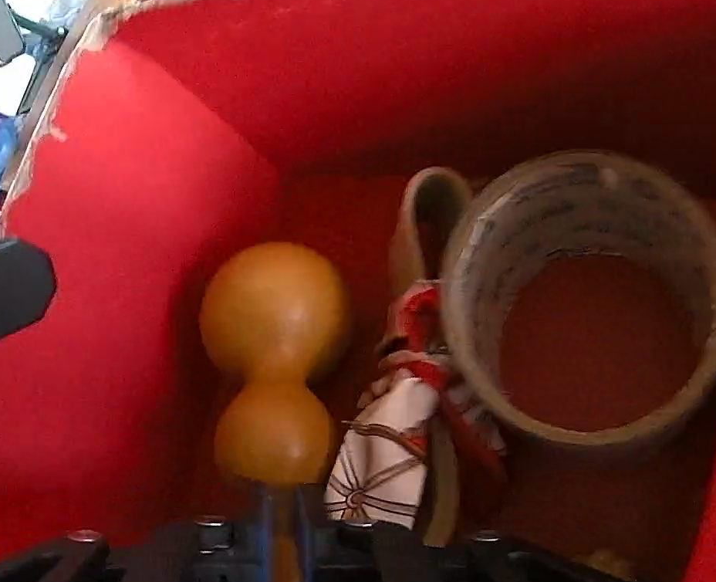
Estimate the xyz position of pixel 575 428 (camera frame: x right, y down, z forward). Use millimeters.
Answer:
(76, 45, 184)

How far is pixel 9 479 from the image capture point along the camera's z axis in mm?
164

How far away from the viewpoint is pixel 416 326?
0.555 ft

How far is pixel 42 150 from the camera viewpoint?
0.171 meters

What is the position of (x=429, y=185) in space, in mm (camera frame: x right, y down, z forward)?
(25, -36, 192)

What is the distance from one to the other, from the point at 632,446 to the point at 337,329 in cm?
11.5

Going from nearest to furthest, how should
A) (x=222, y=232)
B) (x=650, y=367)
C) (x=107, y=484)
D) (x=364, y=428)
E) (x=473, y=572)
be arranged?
(x=473, y=572)
(x=364, y=428)
(x=650, y=367)
(x=107, y=484)
(x=222, y=232)

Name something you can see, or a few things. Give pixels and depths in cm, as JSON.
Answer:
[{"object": "red box", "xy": [511, 45], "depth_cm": 15.6}, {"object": "orange gourd", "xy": [271, 316], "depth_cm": 20.0}]

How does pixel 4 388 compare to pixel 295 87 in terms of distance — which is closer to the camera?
pixel 4 388

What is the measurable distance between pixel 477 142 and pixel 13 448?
0.663 feet

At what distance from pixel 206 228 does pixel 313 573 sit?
0.602ft

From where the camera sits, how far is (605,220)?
0.586ft

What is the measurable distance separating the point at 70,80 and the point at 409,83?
11.9cm

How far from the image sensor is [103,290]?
7.83 inches

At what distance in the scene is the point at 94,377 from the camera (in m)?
0.198

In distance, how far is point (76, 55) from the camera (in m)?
0.178

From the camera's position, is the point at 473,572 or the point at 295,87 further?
the point at 295,87

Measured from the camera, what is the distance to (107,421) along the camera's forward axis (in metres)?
0.203
